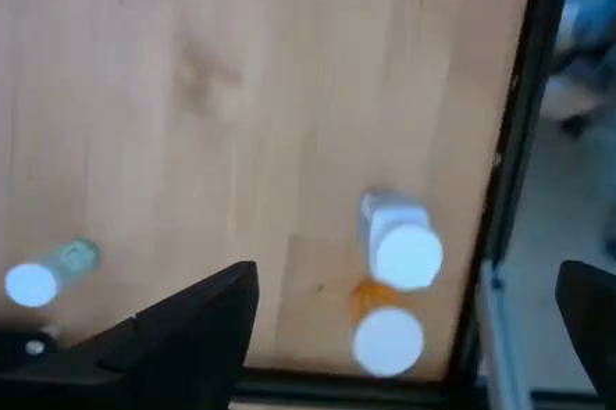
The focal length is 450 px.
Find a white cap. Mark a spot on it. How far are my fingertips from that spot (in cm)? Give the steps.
Where the fingertips would meet: at (405, 286), depth ≈ 11.0 cm
White cap: at (388, 339), depth ≈ 28.5 cm
Forward = object depth - fingertip depth = 28.5 - 11.0 = 17.5 cm
Right of the fingertips ≈ 0.6 cm
Down from the fingertips ≈ 6.5 cm
Straight-line distance = √(forward² + right² + down²) = √(17.5² + 0.6² + 6.5²) = 18.7 cm
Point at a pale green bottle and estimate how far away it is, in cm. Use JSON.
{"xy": [47, 275], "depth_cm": 25.4}
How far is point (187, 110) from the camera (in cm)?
30.6
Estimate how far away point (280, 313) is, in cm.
34.3
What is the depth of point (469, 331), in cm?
36.6
